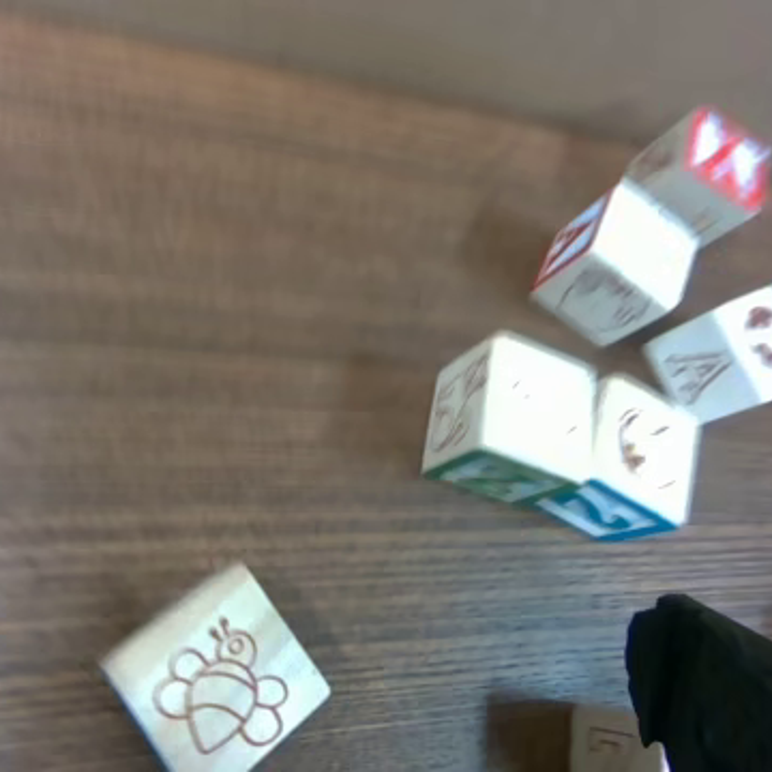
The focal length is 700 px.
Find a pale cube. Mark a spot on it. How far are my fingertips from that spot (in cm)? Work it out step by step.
Where the fingertips would meet: at (310, 634), depth ≈ 9.5 cm
Pale cube: at (704, 164), depth ≈ 22.3 cm
Forward = object depth − fingertip depth = 22.3 − 9.5 = 12.8 cm
Right of the fingertips ≈ 12.6 cm
Down from the fingertips ≈ -10.6 cm
Distance = √(forward² + right² + down²) = √(12.8² + 12.6² + (-10.6)²) = 20.9 cm
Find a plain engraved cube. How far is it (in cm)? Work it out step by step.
Location: (618, 258)
Edges: (570, 327), (664, 210)
Span in pixels = √((664 − 570)² + (327 − 210)²) = 150 px
Physical span ≈ 4.4 cm
Depth = focal length × physical span ÷ span in pixels = 700 × 4.4 ÷ 150 = 20.5 cm
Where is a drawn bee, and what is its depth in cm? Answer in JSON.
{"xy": [213, 695], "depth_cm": 12.8}
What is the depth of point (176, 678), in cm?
12.6
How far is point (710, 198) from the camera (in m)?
0.224
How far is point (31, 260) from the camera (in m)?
0.175
